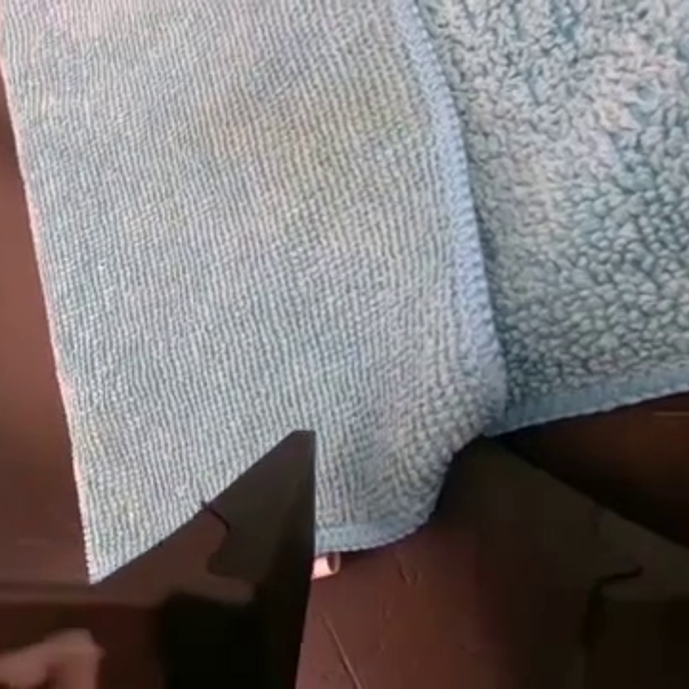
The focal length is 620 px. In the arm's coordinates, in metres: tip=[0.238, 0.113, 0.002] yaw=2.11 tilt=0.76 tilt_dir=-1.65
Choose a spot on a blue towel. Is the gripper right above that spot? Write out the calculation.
Blue towel: pixel (427, 221)
Spot straight below the gripper: (379, 450)
Offset right in the image ~ 0.011 m
Offset up in the image ~ 0.039 m
Image right, in the arm's axes = (cos(yaw), sin(yaw)) = (cos(2.11), sin(2.11)) = (-0.513, 0.858)
Image up, in the arm's axes = (-sin(yaw), cos(yaw)) = (-0.858, -0.513)
Move = offset right * image right + offset up * image up = 0.011 * (-0.513, 0.858) + 0.039 * (-0.858, -0.513) = (-0.039, -0.011) m
New position = tip + move = (0.238, 0.113) + (-0.039, -0.011) = (0.199, 0.102) m
Length of the move = sqrt((-0.039)**2 + (-0.011)**2) = 0.041 m
Lined up (within 0.02 m)? 0.041 >= 0.02, so no
